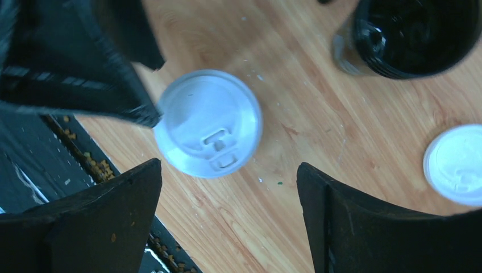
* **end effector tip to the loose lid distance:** 30.3 cm
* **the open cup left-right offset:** Right 17.5 cm
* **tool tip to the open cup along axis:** 13.8 cm
